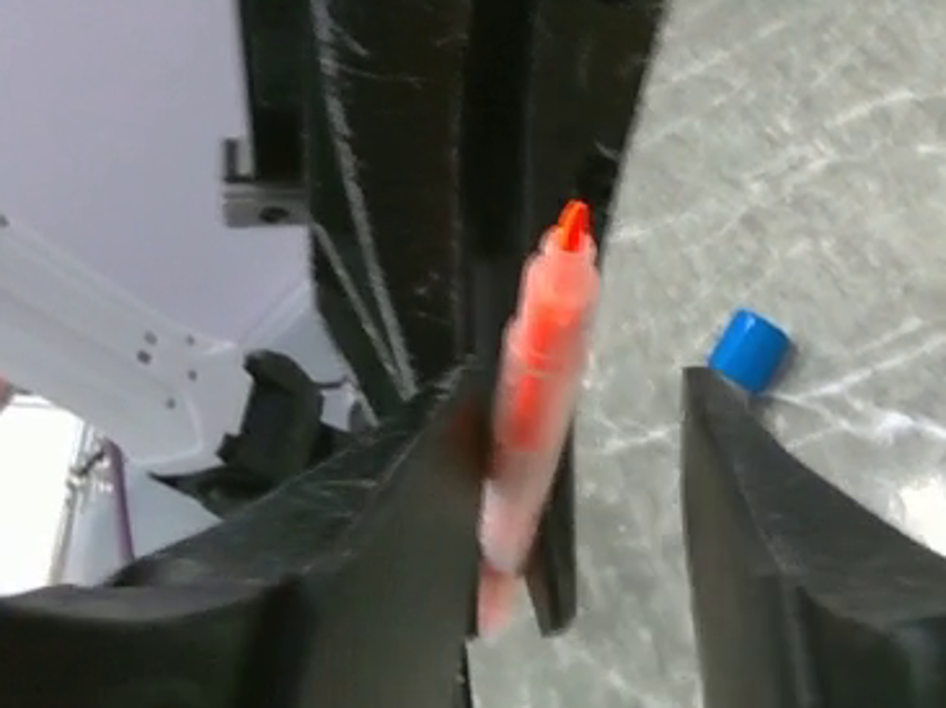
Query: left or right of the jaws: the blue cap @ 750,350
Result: Right.
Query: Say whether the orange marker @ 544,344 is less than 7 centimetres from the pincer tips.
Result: Yes.
